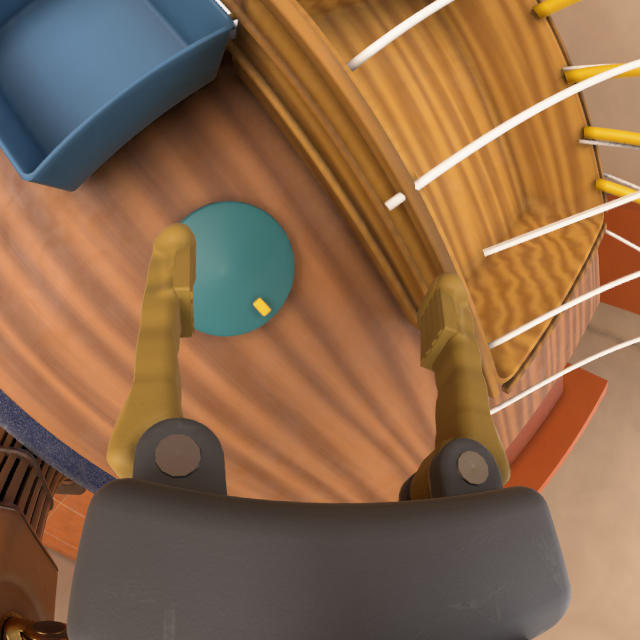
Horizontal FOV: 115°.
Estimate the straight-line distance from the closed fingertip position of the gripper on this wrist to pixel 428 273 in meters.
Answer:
0.141

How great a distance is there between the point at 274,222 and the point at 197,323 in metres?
0.120

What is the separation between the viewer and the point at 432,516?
0.042 metres

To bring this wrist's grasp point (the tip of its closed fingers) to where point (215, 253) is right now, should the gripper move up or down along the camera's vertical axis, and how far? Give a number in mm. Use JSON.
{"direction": "up", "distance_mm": 39}

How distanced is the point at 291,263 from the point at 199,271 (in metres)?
0.090

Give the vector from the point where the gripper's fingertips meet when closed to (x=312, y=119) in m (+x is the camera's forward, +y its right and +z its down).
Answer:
(0.068, -0.004, -0.127)

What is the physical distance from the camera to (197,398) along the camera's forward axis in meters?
0.321

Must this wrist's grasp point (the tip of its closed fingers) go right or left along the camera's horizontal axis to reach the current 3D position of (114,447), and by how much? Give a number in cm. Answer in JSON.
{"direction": "left", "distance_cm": 3.9}

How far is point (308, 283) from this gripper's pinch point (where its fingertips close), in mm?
204

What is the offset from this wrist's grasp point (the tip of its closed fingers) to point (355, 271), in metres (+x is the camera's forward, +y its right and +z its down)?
(0.223, 0.042, -0.035)

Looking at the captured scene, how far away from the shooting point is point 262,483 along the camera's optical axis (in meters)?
0.393

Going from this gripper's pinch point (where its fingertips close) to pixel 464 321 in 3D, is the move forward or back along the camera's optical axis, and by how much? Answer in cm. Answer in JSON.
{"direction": "back", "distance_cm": 2.0}

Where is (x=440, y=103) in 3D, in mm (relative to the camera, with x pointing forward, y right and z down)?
(318, 152, -273)

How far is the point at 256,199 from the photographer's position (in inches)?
11.35

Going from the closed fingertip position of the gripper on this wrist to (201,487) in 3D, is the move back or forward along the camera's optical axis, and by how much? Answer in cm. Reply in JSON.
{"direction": "back", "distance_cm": 8.5}

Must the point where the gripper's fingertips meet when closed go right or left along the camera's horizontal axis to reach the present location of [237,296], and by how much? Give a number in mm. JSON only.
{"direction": "left", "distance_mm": 75}

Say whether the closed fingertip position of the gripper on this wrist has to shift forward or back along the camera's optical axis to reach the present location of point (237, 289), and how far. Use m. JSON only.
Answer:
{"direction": "forward", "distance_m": 0.153}

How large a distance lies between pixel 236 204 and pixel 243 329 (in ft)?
0.394

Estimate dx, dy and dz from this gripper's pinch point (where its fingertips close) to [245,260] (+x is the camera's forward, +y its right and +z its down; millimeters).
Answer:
(148, -66, -34)

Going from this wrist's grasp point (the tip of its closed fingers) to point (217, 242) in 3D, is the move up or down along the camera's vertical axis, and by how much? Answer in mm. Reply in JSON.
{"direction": "up", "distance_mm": 49}
